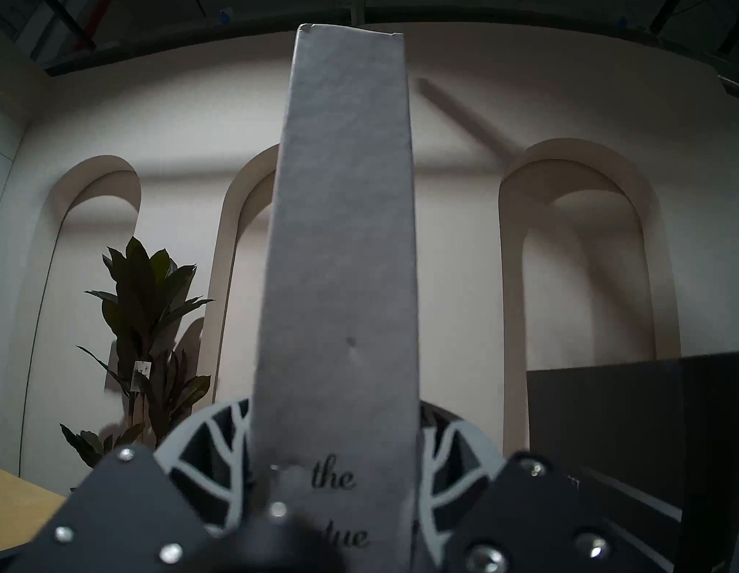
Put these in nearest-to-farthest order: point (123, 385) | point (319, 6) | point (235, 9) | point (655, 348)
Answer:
point (123, 385), point (655, 348), point (319, 6), point (235, 9)

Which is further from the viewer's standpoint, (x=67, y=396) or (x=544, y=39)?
(x=544, y=39)

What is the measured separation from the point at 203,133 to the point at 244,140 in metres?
0.260

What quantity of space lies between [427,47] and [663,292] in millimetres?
1688

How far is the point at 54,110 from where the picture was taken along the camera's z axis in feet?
6.360

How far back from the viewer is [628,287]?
64.71 inches

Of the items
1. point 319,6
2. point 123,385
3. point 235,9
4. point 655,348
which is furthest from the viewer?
point 235,9

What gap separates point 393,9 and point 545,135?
113.6cm

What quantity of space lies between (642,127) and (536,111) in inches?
22.43

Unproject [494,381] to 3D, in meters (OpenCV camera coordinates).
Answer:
(0.494, 0.370, 1.393)

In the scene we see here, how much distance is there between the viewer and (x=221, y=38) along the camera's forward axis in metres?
2.007

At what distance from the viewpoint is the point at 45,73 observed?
1.943 metres

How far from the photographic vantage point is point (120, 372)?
132.8cm

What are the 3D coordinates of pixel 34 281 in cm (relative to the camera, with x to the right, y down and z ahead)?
(-200.6, -4.6, 174.5)

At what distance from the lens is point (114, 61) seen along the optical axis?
2063 mm

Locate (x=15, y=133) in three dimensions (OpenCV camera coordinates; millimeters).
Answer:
(-2361, -1073, 1809)

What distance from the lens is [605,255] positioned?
1.692 meters

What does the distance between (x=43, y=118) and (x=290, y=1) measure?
2706 millimetres

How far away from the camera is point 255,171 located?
1.819 metres

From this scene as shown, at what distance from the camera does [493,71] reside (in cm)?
177.8

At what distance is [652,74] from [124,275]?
2854 mm

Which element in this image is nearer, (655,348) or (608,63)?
(655,348)

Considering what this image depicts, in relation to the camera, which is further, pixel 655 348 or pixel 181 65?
pixel 181 65
